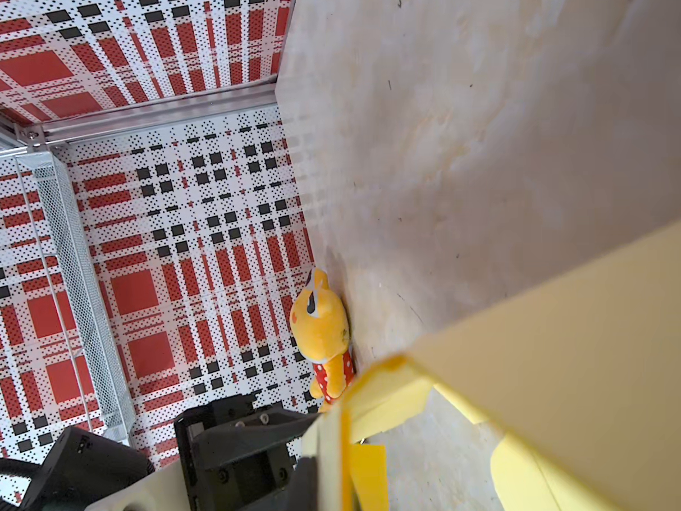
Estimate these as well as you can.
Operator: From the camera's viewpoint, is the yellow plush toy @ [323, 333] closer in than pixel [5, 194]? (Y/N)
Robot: Y
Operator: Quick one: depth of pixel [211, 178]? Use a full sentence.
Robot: From the lens, pixel [211, 178] is about 72.1 cm away.
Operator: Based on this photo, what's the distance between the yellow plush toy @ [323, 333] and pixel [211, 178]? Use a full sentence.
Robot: distance from the yellow plush toy @ [323, 333] to pixel [211, 178] is roughly 38.9 cm
